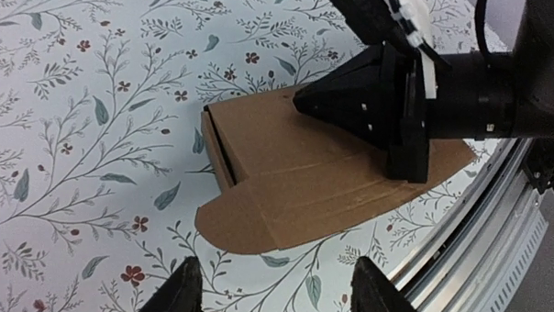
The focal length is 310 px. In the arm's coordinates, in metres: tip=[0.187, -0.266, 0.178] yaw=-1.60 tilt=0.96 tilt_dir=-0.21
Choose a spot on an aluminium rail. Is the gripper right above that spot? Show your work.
Aluminium rail: pixel (500, 236)
Going straight down, the gripper lands at: (224, 269)
Gap right in the picture ≈ 0.352 m
Gap up in the picture ≈ 0.014 m
Picture right, in the arm's axes = (cos(yaw), sin(yaw)) = (cos(-1.60), sin(-1.60)) = (-0.029, -1.000)
Picture up, in the arm's axes = (-sin(yaw), cos(yaw)) = (1.000, -0.029)
Move = gap right × picture right + gap up × picture up = 0.352 × (-0.029, -1.000) + 0.014 × (1.000, -0.029) = (0.004, -0.352) m
Target = tip + move = (0.187, -0.266) + (0.004, -0.352) = (0.191, -0.618) m
Length of the move = √(0.004² + (-0.352)²) = 0.352 m
Lined up (within 0.02 m)? 0.352 ≥ 0.02, so no
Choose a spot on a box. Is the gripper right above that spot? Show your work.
Box: pixel (298, 172)
Going straight down, the gripper lands at: (224, 269)
Gap right in the picture ≈ 0.034 m
Gap up in the picture ≈ 0.063 m
Picture right, in the arm's axes = (cos(yaw), sin(yaw)) = (cos(-1.60), sin(-1.60)) = (-0.029, -1.000)
Picture up, in the arm's axes = (-sin(yaw), cos(yaw)) = (1.000, -0.029)
Move = gap right × picture right + gap up × picture up = 0.034 × (-0.029, -1.000) + 0.063 × (1.000, -0.029) = (0.062, -0.036) m
Target = tip + move = (0.187, -0.266) + (0.062, -0.036) = (0.249, -0.302) m
Length of the move = √(0.062² + (-0.036)²) = 0.072 m
Lined up (within 0.02 m)? 0.072 ≥ 0.02, so no
